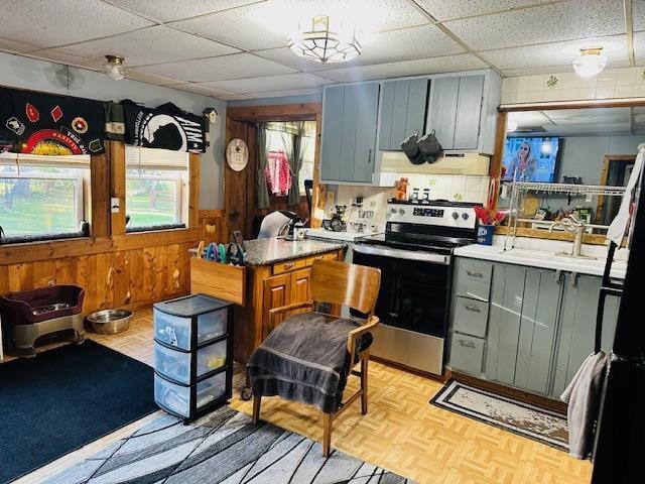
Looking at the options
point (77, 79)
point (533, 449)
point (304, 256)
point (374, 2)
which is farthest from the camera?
point (77, 79)

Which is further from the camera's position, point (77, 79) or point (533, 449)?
point (77, 79)

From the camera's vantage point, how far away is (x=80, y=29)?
2566 millimetres

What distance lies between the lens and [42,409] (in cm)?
250

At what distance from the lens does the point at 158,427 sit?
2398mm

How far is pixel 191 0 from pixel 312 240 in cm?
214

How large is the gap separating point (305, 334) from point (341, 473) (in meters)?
0.71

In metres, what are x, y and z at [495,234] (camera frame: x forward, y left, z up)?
(3.43, -1.39, 0.06)

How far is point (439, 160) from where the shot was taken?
337cm

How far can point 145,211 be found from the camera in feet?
14.3

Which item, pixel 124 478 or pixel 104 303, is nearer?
pixel 124 478

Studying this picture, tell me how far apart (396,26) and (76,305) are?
3.18m

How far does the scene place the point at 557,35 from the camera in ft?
7.54

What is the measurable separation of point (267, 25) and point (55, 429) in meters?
2.49

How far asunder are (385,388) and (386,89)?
7.74 feet

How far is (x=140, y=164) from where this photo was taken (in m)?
4.18

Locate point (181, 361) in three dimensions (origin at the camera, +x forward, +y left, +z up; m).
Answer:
(2.42, 0.79, -0.67)

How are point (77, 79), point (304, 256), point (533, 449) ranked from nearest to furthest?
point (533, 449) → point (304, 256) → point (77, 79)

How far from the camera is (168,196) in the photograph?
4.56 meters

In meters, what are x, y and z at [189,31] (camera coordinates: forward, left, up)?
(2.53, 0.78, 1.24)

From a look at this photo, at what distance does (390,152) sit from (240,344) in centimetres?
197

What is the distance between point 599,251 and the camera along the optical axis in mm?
3082

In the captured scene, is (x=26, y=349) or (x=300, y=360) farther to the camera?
(x=26, y=349)
